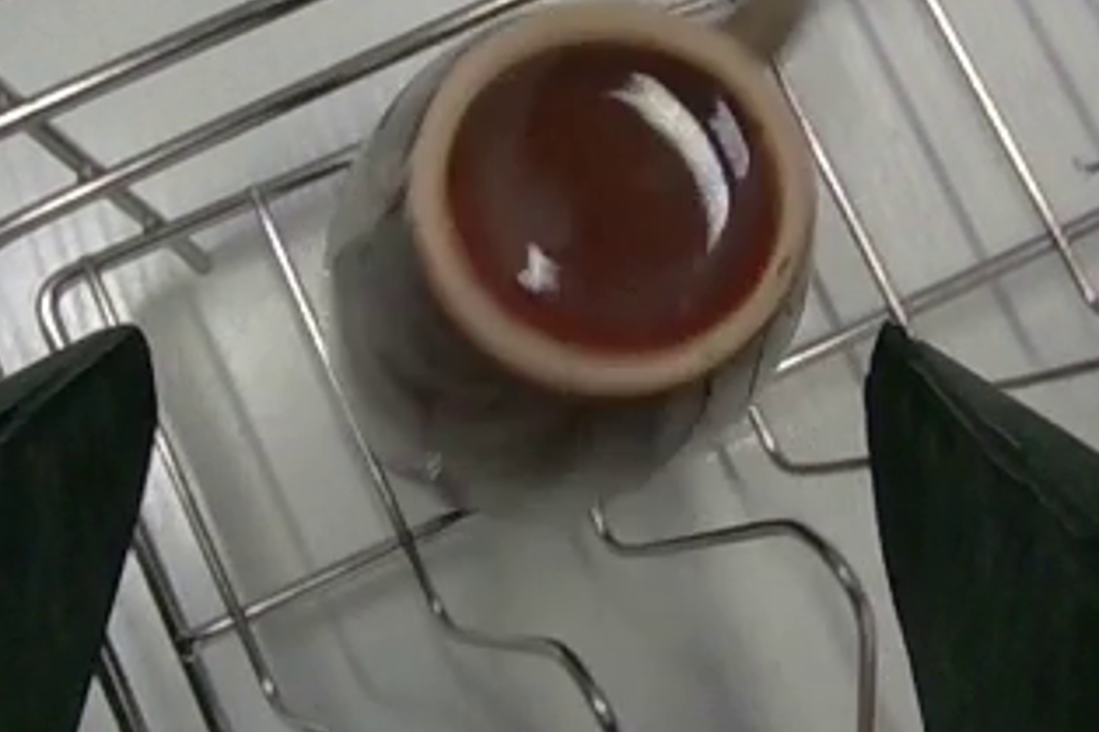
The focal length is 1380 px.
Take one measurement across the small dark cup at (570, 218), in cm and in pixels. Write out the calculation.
True size ≈ 6.2 cm
Edge pixels: (559, 10), (587, 503)
Size in pixels = sqrt((587 - 559)^2 + (503 - 10)^2) = 494 px
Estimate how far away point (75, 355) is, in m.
0.132
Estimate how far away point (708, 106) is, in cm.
15.8
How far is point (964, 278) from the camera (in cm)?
25.6
